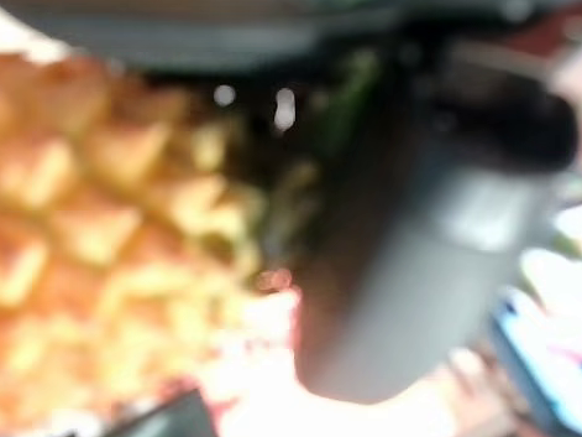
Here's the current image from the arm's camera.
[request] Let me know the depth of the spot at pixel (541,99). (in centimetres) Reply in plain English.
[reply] Seen from the camera, the spot at pixel (541,99) lies at a depth of 5.4 centimetres.
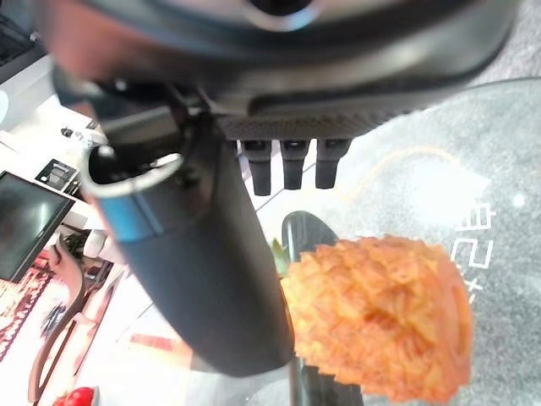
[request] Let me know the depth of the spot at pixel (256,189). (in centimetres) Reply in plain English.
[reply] Seen from the camera, the spot at pixel (256,189) lies at a depth of 14.2 centimetres.
